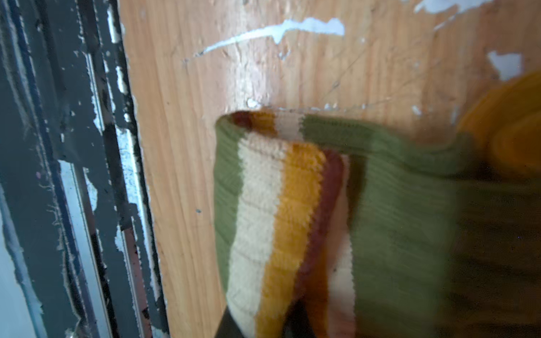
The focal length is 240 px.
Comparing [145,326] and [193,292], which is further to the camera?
[145,326]

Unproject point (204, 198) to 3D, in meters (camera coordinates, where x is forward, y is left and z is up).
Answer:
(0.106, 0.029, -0.012)

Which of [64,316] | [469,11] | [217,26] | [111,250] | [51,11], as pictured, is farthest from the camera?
[64,316]

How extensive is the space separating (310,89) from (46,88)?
0.457 feet

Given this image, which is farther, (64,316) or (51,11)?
(64,316)

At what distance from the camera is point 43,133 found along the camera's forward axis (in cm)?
13.0

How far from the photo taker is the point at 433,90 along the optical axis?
71 millimetres

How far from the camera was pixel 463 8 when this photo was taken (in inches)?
2.48

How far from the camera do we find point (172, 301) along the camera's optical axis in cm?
13.2

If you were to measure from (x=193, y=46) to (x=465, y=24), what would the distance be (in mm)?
86

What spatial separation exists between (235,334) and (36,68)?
0.154 m

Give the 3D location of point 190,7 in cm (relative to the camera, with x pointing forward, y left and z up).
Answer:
(8.4, 3.0, 5.6)

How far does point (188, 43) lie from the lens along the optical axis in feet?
0.289

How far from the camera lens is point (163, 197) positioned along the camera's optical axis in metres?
0.113

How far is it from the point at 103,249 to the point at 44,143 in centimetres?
6.6

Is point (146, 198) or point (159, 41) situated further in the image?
point (146, 198)

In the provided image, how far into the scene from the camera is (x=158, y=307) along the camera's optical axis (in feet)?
0.471

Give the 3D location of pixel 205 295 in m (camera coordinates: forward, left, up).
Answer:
(0.123, 0.033, -0.058)

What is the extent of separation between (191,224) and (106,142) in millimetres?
61

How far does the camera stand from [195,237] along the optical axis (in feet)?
0.375

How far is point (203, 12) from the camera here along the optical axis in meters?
0.083

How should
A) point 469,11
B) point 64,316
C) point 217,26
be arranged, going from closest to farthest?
point 469,11 < point 217,26 < point 64,316

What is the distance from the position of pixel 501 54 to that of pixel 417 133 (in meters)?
0.027
